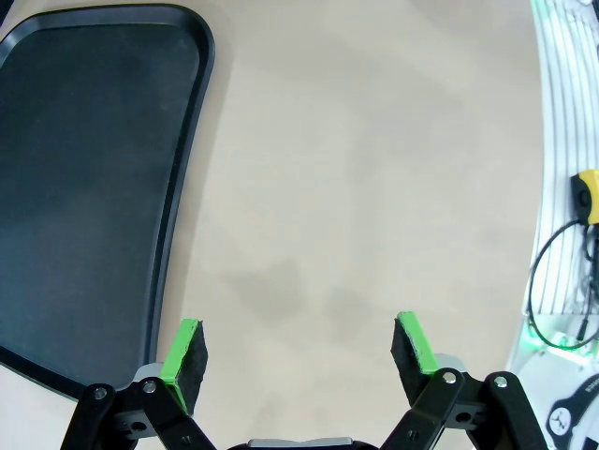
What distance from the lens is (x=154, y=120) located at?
0.781 ft

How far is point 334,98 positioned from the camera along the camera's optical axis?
0.815 ft

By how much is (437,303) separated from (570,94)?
497 mm

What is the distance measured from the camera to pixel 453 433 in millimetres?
260

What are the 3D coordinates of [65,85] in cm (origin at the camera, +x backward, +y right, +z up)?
(-23.2, -20.8, 12.9)

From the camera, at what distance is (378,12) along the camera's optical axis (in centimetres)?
25.0

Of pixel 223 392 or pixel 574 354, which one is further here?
pixel 574 354

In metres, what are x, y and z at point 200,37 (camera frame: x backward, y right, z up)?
(-0.234, -0.079, 0.155)

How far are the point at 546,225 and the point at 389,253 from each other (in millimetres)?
335

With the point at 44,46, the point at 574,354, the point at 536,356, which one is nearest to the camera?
the point at 44,46

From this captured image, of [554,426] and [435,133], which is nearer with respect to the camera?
[435,133]

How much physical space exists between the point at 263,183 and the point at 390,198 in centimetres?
9.7

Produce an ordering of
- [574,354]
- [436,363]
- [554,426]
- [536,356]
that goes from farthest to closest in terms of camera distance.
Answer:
[536,356] > [574,354] > [554,426] > [436,363]

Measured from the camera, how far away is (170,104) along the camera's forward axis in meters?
0.239

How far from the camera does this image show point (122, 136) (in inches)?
9.31

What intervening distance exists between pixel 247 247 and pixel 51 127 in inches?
8.14

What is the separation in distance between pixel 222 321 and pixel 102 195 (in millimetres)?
137

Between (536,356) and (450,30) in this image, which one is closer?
(450,30)

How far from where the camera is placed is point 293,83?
246 millimetres

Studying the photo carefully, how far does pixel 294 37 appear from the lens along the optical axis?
24.6 cm

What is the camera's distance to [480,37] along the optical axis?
25.7 centimetres

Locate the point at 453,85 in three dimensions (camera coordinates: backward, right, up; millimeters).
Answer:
(-255, 134, 126)

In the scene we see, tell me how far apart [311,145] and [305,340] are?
5.78 inches
